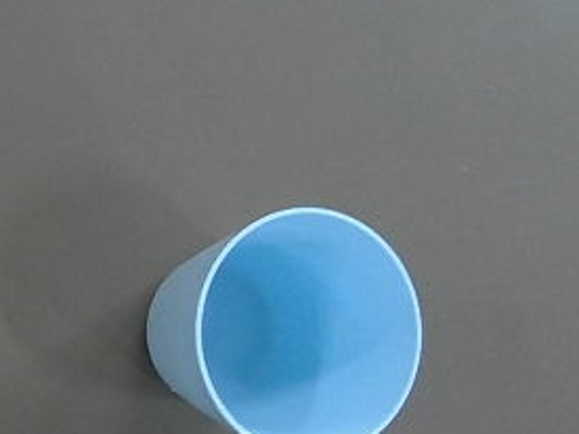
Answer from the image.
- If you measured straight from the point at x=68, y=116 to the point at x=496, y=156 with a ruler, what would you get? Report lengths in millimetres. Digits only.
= 185
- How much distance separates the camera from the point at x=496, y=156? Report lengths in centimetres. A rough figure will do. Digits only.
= 43
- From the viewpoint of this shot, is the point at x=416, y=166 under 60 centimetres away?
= yep
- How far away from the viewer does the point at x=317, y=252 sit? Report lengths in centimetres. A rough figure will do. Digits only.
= 33
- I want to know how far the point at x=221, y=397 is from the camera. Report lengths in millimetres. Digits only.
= 349
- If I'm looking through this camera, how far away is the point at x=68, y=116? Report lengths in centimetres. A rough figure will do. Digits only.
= 35
